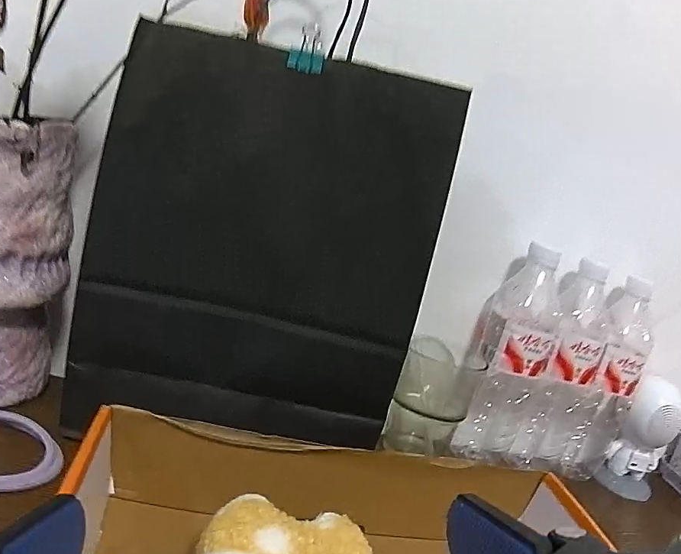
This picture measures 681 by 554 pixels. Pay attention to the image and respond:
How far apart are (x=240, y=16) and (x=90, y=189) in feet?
0.654

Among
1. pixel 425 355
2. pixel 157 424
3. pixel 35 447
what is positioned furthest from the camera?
pixel 425 355

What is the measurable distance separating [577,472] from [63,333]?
0.558 meters

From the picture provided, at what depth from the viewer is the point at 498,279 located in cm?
56.0

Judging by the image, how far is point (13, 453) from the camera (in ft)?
1.167

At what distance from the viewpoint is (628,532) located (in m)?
0.478

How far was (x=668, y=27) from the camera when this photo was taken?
52.1 centimetres

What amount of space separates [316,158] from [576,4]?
34.4cm

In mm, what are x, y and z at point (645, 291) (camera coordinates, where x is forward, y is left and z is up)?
(543, -323, -5)

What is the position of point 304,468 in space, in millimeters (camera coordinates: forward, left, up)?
(362, 23, -126)

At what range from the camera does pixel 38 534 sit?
0.097 meters

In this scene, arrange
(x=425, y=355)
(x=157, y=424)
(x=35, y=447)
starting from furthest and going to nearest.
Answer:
(x=425, y=355) > (x=35, y=447) > (x=157, y=424)

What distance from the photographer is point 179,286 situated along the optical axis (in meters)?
0.404

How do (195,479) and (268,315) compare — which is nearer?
(195,479)

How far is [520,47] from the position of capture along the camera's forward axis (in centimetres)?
50.9

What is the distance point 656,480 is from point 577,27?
539 millimetres

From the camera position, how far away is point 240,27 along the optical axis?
452 mm

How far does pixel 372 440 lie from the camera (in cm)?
44.4

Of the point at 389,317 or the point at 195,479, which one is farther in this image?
the point at 389,317

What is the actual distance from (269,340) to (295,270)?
5.6cm

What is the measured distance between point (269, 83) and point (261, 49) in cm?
2.8

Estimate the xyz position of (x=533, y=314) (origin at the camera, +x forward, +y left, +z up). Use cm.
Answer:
(52.0, -18.3, -3.1)

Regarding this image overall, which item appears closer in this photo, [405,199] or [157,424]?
[157,424]
